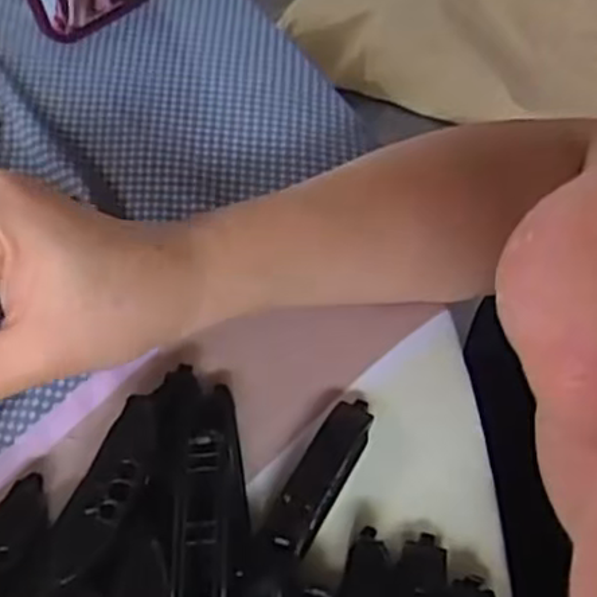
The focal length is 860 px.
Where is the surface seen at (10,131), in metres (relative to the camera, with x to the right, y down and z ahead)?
(-0.148, -0.085, 0.453)

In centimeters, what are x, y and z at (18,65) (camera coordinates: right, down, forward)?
(-15.2, -12.5, 48.1)

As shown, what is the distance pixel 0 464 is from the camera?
13.18 inches

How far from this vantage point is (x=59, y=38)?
497mm

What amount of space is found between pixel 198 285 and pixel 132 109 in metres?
0.20

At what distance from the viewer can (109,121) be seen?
461 millimetres

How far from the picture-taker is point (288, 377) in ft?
1.20

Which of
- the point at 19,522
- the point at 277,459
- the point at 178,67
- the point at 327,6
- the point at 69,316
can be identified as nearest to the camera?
the point at 69,316

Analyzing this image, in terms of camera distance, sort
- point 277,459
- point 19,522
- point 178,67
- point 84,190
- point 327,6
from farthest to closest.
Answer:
point 327,6 > point 178,67 > point 84,190 > point 277,459 > point 19,522

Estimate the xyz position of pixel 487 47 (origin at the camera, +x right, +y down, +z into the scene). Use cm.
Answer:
(34.8, -45.9, 164.3)

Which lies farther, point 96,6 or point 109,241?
point 96,6

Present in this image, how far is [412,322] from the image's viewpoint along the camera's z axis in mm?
389

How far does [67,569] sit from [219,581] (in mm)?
50

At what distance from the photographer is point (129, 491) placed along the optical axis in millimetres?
294

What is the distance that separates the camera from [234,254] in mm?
304

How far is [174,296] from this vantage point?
11.46 inches

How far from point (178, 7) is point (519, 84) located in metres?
1.24

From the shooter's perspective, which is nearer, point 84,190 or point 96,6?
point 84,190

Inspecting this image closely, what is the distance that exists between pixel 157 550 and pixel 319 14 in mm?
1436

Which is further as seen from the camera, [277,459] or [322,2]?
[322,2]

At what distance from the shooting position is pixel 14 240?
262mm

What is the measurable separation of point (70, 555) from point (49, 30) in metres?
0.32

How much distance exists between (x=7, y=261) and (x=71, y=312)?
0.02m
